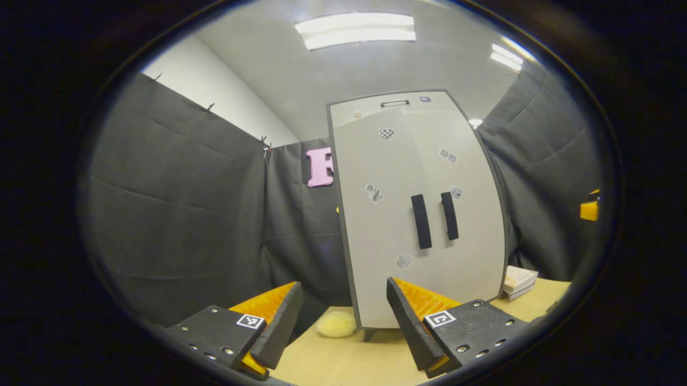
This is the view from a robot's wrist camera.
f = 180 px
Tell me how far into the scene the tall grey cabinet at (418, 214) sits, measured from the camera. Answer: 44.1 cm
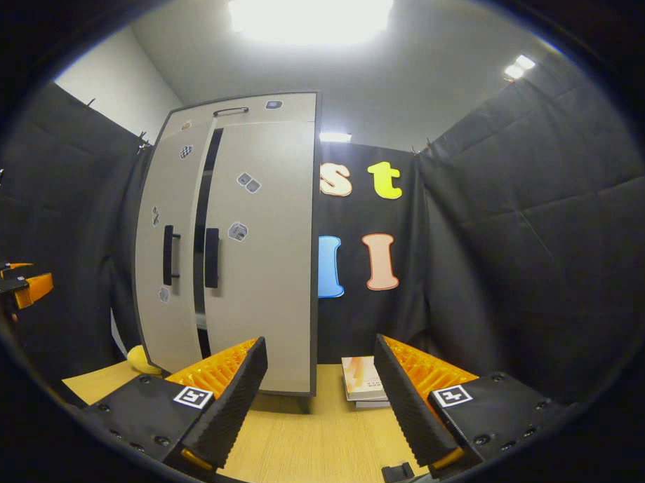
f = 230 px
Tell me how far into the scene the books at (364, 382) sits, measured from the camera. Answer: 56.2 cm
